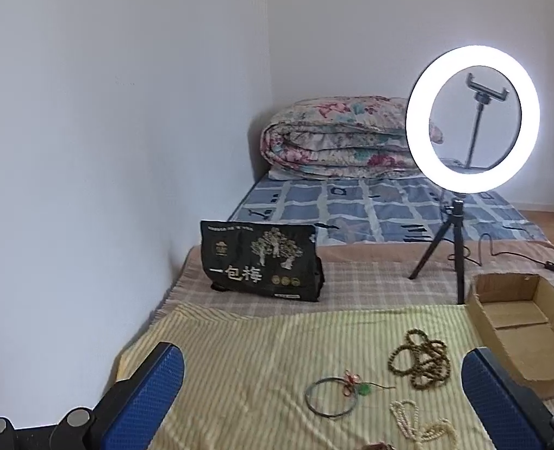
What is the depth value of point (318, 285)? Roughly is fine. 633 millimeters
Order point (116, 38) and point (202, 422) by distance to the camera: which is closest? point (202, 422)
Tell me how far into the scene point (359, 443) sits, measured from the camera. Roughly is fine. 337 millimeters
Find the distance between point (83, 148) and the camera. Roughly is fine. 439 millimeters
What's the camera depth reading for point (422, 346)? Roughly is fine. 463 millimeters
What is the distance between the camera and point (336, 80)? Roughly is fine. 1651 millimeters
